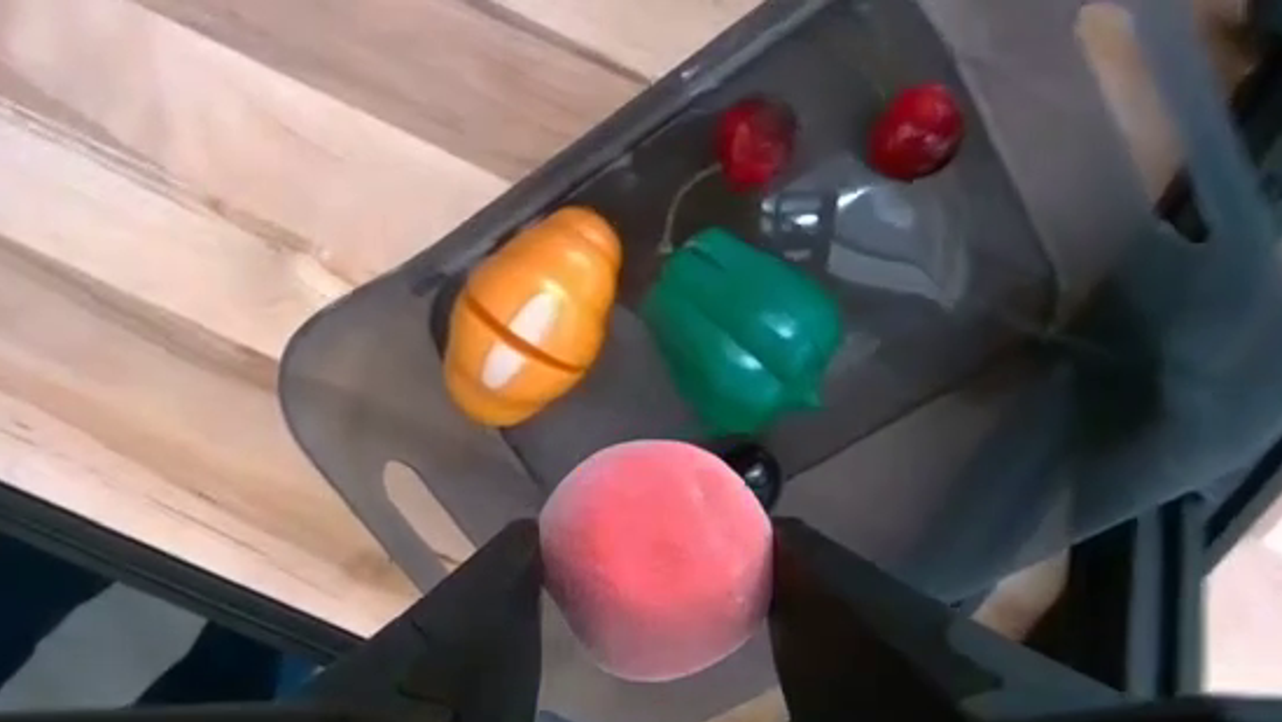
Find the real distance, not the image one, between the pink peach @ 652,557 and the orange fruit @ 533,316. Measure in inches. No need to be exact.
5 inches

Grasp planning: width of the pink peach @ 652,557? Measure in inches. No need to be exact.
1 inch

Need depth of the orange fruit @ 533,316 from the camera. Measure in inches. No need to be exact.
8 inches

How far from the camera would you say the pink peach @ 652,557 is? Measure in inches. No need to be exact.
4 inches

